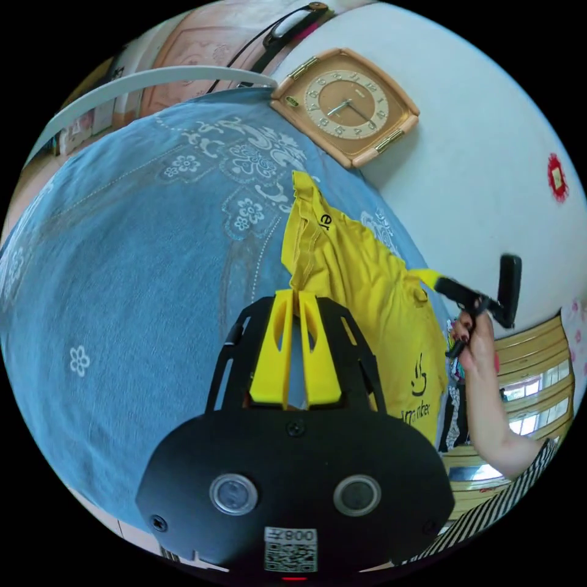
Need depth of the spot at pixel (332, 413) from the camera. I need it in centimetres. 5.0 cm
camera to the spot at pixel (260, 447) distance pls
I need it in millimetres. 41 mm
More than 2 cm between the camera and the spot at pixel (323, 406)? Yes
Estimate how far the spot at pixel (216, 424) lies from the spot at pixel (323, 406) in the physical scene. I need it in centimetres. 4.1 cm
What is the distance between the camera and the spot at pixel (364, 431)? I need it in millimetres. 44 mm
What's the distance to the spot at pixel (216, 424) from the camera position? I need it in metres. 0.046 m
